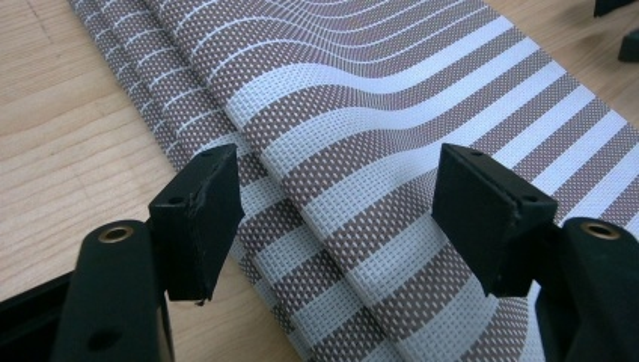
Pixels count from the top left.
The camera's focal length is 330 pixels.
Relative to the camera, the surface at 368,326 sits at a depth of 119 mm.
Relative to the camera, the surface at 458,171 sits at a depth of 95 mm.
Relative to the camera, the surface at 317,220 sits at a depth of 113 mm.
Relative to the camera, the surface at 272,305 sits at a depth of 134 mm.
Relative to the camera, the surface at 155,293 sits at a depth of 56 mm.
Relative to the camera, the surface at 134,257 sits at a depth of 63 mm.
